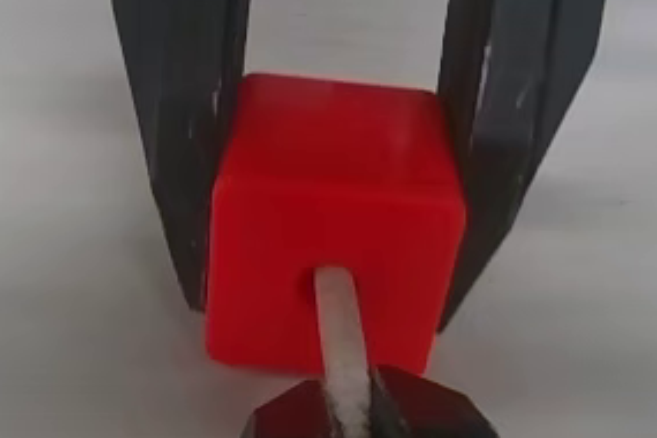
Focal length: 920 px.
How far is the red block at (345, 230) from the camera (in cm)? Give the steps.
True size ≈ 2.8 cm
Endpoints: (211, 214), (459, 244)
Size in pixels = sqrt((459 - 211)^2 + (244 - 214)^2) = 250 px
Depth = focal length * true size / size in pixels = 920 * 2.8 / 250 = 10.3 cm
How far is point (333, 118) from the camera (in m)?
0.111
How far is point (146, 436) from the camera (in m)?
0.109
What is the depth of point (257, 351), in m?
0.111
